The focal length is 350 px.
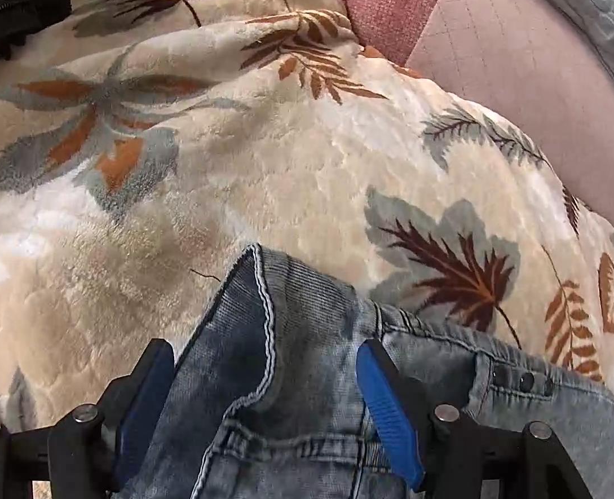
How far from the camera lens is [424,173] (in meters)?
0.253

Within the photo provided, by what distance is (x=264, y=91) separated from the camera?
216 mm

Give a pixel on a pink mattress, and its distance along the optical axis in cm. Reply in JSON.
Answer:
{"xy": [517, 55], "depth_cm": 30.2}

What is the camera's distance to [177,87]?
190 mm

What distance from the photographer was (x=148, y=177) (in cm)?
15.1

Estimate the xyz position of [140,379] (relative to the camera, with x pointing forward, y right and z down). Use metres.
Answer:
(0.081, -0.045, 0.036)

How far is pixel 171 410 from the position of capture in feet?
0.398

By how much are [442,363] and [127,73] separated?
0.812 ft

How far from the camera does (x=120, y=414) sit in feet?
0.219

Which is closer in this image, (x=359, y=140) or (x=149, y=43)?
(x=149, y=43)

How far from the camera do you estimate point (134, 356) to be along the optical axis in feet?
0.416

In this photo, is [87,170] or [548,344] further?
[548,344]

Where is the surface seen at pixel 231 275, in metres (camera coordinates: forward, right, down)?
(0.153, -0.034, 0.012)

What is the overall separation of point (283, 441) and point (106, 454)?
0.081 m

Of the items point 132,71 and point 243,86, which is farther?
point 243,86

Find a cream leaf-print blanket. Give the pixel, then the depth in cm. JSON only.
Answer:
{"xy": [151, 184], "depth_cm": 15.1}

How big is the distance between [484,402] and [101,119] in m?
0.274

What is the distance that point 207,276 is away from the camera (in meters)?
0.157

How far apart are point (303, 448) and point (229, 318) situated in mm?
63
